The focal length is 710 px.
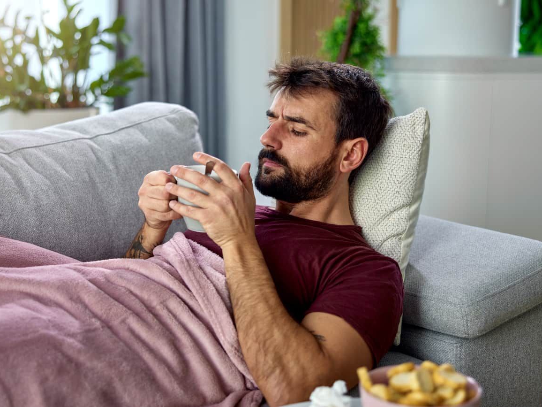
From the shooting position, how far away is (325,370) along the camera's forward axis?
1198mm

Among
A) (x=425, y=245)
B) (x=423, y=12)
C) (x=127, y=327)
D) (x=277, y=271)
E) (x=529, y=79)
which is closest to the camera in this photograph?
(x=127, y=327)

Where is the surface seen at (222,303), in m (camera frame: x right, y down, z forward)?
(-0.09, 0.18, 1.30)

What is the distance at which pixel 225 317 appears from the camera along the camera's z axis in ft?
4.21

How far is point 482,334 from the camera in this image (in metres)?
1.52

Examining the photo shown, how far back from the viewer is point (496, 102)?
2.79 metres

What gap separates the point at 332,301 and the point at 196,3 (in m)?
2.72

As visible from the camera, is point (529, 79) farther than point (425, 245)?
Yes

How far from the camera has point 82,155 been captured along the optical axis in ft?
5.72

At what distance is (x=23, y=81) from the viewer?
9.32 ft

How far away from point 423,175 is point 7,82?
6.12 ft

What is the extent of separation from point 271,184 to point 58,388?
702 millimetres

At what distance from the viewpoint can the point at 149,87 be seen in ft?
11.9

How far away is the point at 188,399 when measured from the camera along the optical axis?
3.94ft

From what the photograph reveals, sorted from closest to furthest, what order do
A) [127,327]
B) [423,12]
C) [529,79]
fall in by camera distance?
1. [127,327]
2. [529,79]
3. [423,12]

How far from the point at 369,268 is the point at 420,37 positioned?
2414 millimetres

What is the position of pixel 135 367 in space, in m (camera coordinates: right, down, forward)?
(-0.22, 0.27, 1.16)

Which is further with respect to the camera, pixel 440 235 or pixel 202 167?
pixel 440 235

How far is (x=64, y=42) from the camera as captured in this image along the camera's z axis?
2.88 metres

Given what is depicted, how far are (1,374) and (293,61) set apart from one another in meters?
1.01

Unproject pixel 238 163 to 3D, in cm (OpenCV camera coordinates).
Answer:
(-19, -23, 414)

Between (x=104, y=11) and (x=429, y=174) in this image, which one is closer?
(x=429, y=174)

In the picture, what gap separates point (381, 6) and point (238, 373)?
304 centimetres
